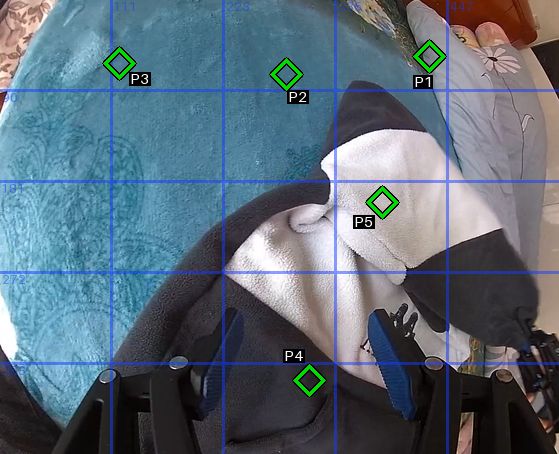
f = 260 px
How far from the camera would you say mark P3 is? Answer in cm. about 14 centimetres
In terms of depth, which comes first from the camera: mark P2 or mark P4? mark P4
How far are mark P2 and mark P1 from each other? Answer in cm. about 53 centimetres
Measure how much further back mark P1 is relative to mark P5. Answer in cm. about 31 centimetres
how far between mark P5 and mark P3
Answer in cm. about 23 centimetres
